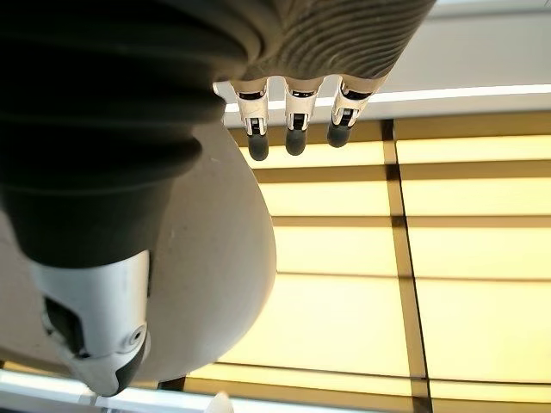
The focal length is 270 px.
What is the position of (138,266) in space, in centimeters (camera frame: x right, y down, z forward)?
(-3.1, 1.2, 6.8)

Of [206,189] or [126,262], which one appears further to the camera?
[206,189]

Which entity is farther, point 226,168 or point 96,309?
point 226,168

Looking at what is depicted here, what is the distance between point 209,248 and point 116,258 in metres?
0.055

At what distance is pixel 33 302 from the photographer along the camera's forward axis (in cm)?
12.4

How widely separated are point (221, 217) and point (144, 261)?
0.155 ft

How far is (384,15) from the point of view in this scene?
0.068m

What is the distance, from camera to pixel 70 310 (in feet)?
0.218

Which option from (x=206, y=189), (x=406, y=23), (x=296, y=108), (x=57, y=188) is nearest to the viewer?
(x=57, y=188)

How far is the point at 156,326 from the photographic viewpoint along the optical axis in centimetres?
12.4

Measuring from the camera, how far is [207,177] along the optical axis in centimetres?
10.4

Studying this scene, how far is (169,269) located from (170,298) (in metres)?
0.015

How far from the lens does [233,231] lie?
0.118 metres

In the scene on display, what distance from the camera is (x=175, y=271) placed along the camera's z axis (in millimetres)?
115

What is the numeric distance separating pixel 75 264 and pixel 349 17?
0.282ft

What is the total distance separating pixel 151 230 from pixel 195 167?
0.042 metres

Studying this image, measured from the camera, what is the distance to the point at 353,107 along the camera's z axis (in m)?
0.139

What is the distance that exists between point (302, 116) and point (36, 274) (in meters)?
0.148

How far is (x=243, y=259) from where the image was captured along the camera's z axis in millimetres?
126

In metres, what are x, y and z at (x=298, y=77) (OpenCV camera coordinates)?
(0.013, -0.049, 0.095)

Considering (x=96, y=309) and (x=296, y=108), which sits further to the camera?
(x=296, y=108)

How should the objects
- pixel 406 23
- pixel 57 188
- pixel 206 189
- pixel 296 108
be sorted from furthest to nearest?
pixel 296 108 → pixel 206 189 → pixel 406 23 → pixel 57 188

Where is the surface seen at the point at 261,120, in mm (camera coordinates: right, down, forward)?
(0, -63, 173)
